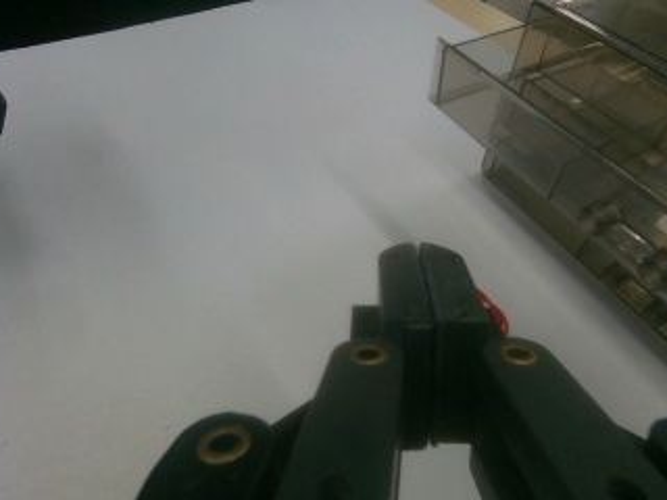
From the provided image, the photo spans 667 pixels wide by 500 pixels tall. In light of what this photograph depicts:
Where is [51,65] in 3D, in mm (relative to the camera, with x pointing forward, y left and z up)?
(366, 215, 141)

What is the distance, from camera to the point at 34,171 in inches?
11.35

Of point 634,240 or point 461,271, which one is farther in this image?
point 634,240

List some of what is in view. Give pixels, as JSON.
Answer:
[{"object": "box", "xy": [661, 188]}]

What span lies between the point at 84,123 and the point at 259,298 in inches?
7.55

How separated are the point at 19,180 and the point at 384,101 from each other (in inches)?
9.44

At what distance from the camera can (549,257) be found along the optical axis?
0.792 ft

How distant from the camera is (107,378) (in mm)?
205

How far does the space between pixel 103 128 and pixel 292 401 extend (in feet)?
0.764

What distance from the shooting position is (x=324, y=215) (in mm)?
264

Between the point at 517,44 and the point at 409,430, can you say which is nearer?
the point at 409,430

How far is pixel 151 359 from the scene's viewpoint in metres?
0.210

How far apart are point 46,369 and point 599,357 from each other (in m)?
0.250

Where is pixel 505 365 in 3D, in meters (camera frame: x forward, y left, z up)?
(0.066, -0.026, -0.017)

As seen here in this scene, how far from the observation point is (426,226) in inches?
10.13

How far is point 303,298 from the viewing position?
0.748 feet

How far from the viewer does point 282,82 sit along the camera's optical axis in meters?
0.351

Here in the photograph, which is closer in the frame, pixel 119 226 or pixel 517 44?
pixel 517 44
